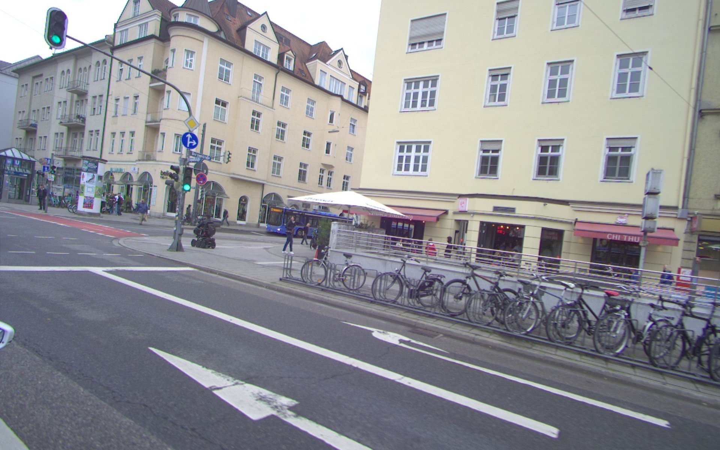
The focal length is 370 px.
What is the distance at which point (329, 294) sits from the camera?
8.60 metres

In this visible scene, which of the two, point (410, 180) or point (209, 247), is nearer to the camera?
point (209, 247)

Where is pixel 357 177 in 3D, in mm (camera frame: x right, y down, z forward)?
(-597, -7747, 52072)

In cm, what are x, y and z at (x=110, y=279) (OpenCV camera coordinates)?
(-506, 87, 746)

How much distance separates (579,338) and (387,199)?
16.5m

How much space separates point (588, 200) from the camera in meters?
17.1

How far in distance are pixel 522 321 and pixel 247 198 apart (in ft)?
121

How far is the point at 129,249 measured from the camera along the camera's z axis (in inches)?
499

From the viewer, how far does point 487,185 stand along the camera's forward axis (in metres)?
19.5

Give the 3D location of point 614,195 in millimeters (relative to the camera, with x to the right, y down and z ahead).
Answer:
(11327, -1684, 16587)

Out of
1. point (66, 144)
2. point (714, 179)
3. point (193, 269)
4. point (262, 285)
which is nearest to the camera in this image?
point (262, 285)

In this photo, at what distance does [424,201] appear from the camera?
21.1 metres

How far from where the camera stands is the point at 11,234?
12362mm

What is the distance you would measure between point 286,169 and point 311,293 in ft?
119

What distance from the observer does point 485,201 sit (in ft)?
60.6

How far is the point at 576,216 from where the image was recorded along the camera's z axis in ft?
56.6

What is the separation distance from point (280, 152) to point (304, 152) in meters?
3.53

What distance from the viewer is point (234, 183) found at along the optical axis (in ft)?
126

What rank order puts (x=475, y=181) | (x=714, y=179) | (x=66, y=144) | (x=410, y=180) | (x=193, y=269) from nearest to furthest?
(x=193, y=269) < (x=714, y=179) < (x=475, y=181) < (x=410, y=180) < (x=66, y=144)

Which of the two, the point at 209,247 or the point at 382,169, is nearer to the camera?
the point at 209,247

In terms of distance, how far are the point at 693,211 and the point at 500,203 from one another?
7427 mm

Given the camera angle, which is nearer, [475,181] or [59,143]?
[475,181]

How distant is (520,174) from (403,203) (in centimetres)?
646
